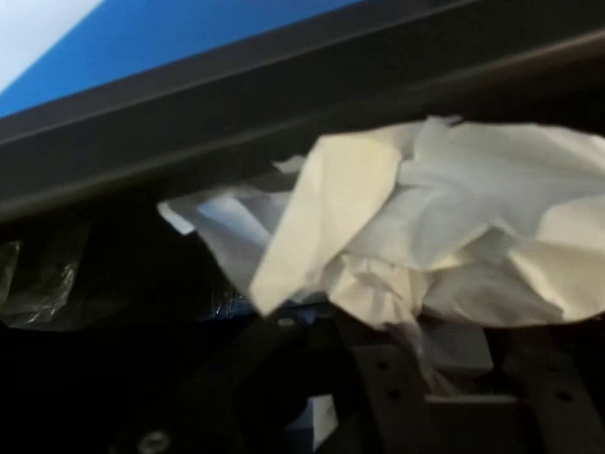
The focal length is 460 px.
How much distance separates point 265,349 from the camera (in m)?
0.108

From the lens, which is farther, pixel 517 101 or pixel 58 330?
pixel 58 330

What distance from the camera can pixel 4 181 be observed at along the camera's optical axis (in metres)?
0.112

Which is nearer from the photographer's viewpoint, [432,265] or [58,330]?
[432,265]

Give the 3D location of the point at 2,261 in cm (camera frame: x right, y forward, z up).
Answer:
(-17.6, 27.4, -2.0)

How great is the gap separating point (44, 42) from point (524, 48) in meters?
0.111

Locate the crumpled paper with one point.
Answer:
(472,221)

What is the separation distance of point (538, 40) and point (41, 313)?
330mm

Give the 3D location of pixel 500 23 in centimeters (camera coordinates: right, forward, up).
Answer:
(3.7, 8.7, 3.8)

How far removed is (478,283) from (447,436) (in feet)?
0.129

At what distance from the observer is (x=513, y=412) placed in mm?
87

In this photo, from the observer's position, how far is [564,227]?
0.095 meters

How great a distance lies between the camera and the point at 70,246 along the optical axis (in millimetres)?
313

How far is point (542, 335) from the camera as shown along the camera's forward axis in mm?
113

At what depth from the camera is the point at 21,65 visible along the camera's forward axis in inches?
4.61

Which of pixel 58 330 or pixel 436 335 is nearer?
pixel 436 335

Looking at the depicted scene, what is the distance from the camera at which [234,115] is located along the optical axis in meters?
0.098

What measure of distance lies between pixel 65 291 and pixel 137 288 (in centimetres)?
7.5
